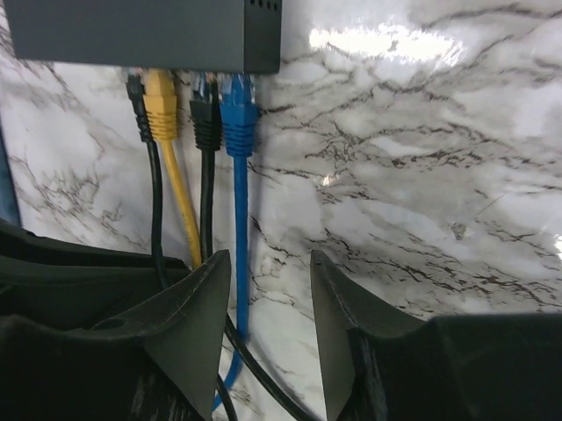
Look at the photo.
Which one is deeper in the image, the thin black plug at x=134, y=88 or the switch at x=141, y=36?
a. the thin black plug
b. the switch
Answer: a
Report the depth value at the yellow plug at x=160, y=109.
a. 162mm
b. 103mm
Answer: a
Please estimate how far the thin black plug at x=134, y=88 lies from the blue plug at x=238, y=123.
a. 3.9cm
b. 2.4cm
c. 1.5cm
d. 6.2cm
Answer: d
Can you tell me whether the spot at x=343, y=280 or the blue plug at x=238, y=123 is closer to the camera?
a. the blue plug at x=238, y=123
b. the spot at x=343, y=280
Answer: b
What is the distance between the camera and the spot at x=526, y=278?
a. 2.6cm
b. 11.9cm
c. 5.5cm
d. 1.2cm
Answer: b
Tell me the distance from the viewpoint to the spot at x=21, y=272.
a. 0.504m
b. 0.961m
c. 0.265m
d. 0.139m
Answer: d
